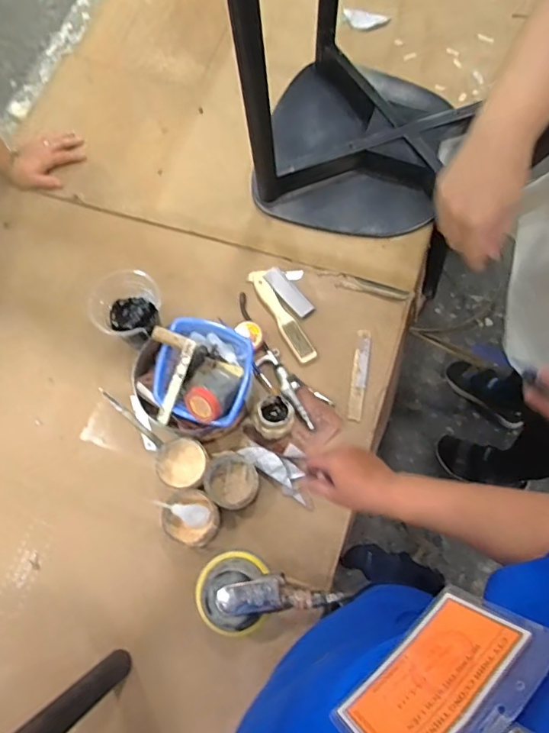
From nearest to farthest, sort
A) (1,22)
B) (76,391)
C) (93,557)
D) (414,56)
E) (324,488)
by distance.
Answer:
1. (324,488)
2. (93,557)
3. (76,391)
4. (414,56)
5. (1,22)

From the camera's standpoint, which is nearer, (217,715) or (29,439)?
(217,715)

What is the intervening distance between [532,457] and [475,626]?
3.808 feet

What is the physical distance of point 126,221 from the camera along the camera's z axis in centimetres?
99.9

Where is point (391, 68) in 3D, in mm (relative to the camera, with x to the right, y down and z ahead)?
(273, -695, 1173)

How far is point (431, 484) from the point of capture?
0.560 metres

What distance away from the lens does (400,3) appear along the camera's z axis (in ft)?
3.963

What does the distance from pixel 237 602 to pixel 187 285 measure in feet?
1.817

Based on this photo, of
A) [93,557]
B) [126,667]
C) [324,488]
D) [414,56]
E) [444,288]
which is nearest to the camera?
[324,488]

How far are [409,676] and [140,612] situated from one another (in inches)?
24.13

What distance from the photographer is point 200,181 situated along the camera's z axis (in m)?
1.026

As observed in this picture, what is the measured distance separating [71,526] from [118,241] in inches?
20.88

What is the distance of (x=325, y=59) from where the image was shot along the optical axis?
3.476 ft

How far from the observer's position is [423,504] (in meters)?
0.547

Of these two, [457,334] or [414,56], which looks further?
[457,334]

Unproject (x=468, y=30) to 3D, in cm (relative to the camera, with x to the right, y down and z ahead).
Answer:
(43.8, -75.7, 113.6)

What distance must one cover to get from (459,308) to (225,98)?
3.062 feet

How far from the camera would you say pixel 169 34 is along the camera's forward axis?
1.141m

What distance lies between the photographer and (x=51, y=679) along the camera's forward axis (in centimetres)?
74.4

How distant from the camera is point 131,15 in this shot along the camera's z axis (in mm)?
1165

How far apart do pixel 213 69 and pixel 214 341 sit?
70.3 cm

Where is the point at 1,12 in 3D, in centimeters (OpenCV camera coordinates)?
(-116.7, -151.3, 215.3)

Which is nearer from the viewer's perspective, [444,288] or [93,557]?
[93,557]
